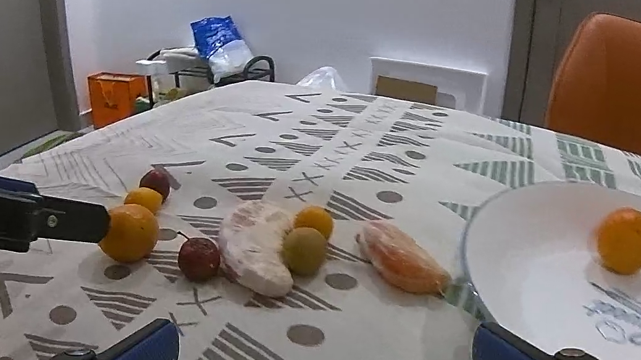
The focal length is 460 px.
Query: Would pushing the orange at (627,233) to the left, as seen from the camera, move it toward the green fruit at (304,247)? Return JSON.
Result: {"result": "yes"}
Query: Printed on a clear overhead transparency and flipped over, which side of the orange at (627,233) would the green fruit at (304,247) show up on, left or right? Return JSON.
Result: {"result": "right"}
